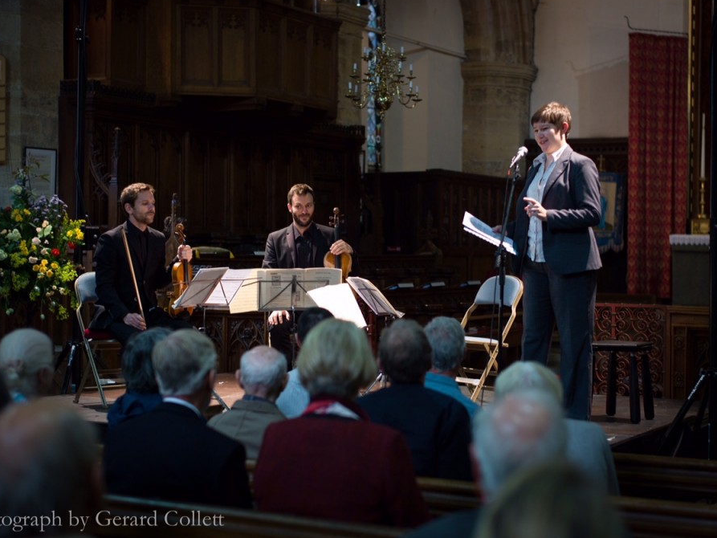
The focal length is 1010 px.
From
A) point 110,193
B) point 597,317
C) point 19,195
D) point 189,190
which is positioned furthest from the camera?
point 189,190

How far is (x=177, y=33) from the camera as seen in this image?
39.4ft

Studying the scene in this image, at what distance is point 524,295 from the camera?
5505 mm

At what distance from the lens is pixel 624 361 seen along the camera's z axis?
26.9 feet

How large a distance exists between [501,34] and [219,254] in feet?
28.3

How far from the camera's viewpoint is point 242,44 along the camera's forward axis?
12089 millimetres

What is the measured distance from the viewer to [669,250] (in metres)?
15.4

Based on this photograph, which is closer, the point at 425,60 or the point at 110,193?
the point at 110,193

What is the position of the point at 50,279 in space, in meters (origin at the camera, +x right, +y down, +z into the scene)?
(-2.11, 0.07, 6.96)

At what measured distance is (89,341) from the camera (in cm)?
658

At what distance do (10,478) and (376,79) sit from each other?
12525 mm

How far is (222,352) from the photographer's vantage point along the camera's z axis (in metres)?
8.92

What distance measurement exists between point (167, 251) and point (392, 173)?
9685mm

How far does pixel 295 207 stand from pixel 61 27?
5.94 metres

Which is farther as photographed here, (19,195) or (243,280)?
(19,195)

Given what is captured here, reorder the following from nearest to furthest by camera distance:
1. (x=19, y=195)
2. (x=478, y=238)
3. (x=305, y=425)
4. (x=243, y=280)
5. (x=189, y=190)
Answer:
1. (x=305, y=425)
2. (x=243, y=280)
3. (x=19, y=195)
4. (x=189, y=190)
5. (x=478, y=238)

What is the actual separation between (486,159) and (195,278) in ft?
42.3

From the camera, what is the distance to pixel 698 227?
10.3 m

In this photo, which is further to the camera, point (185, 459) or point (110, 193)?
point (110, 193)

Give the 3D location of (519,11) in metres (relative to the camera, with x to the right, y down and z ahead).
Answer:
(2.83, -4.53, 17.85)

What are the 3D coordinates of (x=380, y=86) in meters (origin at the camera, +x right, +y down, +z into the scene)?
(0.30, -2.46, 13.66)

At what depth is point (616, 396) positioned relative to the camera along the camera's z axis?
7163 mm

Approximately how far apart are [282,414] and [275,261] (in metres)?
3.50
